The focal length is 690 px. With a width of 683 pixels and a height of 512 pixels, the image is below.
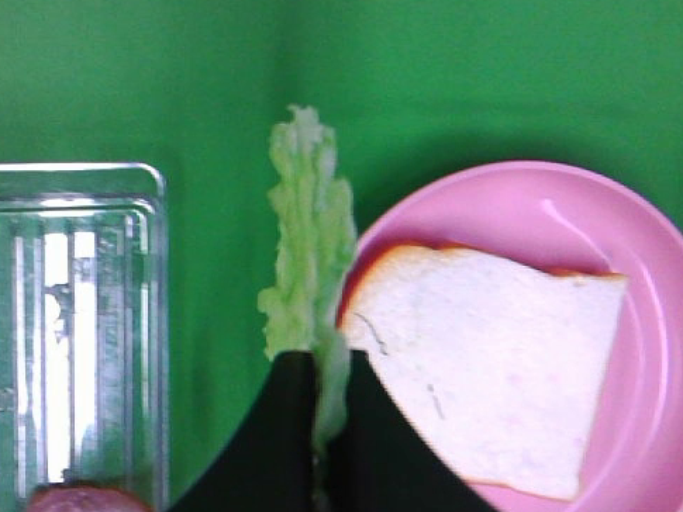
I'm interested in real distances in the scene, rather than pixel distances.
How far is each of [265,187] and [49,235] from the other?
0.09 m

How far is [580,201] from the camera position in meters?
0.33

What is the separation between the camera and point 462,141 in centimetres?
33.4

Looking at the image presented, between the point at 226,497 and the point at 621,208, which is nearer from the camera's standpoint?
the point at 226,497

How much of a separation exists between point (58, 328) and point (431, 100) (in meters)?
0.20

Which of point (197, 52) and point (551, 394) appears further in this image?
point (551, 394)

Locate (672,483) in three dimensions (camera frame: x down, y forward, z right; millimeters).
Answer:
(109, 351, 159)

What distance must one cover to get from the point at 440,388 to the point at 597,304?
8.5 cm

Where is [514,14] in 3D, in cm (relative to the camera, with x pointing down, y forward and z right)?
(-11.6, 33.4, 8.3)

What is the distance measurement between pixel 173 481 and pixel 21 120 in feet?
0.56

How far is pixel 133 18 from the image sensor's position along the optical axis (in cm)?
29.2

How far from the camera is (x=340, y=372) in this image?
0.352ft

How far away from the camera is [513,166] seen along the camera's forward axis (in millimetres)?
306

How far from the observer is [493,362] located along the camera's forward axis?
0.32 m

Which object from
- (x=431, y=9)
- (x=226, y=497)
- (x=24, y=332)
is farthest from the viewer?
(x=431, y=9)

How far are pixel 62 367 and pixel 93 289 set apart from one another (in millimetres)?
36

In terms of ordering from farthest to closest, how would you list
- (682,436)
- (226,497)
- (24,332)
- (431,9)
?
(682,436) → (431,9) → (24,332) → (226,497)

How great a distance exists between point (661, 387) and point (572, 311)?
0.07 m

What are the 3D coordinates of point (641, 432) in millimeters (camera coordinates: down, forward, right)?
(88, 361, 149)

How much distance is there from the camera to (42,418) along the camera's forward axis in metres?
0.30

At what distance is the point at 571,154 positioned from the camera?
1.142 ft

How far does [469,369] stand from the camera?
31.6 cm
